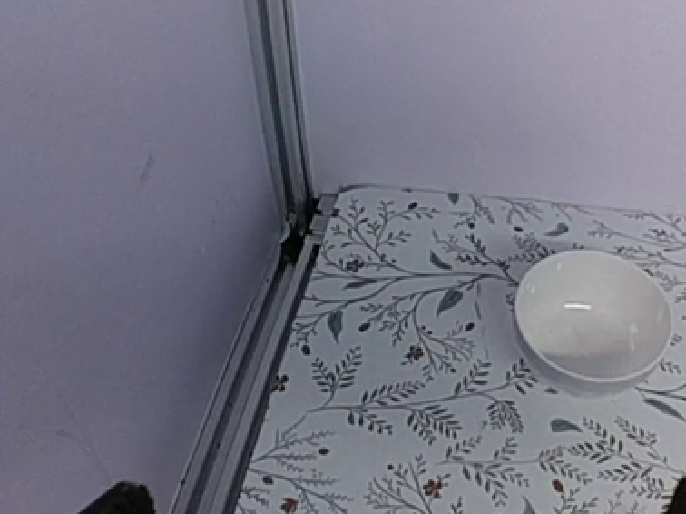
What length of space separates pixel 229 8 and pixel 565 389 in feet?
1.23

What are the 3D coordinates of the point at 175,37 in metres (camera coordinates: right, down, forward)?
(-0.113, -0.142, 0.380)

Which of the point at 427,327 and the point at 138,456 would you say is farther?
the point at 427,327

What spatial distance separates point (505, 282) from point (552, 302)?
7.2cm

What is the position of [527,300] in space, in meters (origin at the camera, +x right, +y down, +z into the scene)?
(0.133, 0.033, 0.434)

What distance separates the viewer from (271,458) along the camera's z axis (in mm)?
422

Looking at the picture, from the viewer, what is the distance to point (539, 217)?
0.57 m

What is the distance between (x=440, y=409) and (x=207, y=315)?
0.638 feet

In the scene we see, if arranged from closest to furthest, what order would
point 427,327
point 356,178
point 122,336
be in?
point 122,336 → point 427,327 → point 356,178

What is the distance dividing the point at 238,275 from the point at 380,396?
17.0 centimetres

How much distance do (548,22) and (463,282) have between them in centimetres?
23.0

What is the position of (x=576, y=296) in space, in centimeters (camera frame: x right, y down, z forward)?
(17.7, 3.2, 44.8)

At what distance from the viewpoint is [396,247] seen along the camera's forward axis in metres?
0.56

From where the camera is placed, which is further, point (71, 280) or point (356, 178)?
point (356, 178)

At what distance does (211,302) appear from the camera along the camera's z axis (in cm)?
49.1

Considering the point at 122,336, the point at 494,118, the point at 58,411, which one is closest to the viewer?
the point at 58,411

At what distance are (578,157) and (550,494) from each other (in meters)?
0.31

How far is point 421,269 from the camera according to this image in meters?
0.54

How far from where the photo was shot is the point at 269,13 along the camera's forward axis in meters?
0.48

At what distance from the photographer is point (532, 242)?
0.55 metres

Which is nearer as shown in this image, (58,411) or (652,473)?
(58,411)

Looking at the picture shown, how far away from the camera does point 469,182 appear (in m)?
0.59

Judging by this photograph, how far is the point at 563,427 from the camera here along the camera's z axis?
16.34 inches
